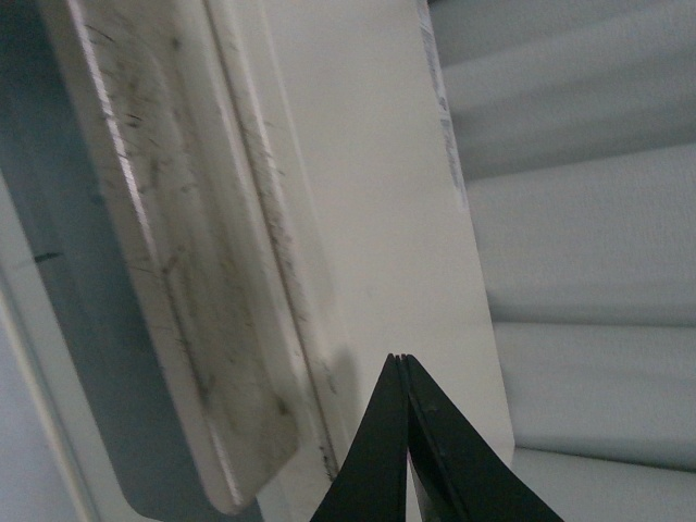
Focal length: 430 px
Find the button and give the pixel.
Button not found.
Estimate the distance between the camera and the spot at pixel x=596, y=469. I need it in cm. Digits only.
28.5
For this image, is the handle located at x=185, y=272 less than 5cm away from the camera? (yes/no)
No.
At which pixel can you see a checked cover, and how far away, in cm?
Not in the image.
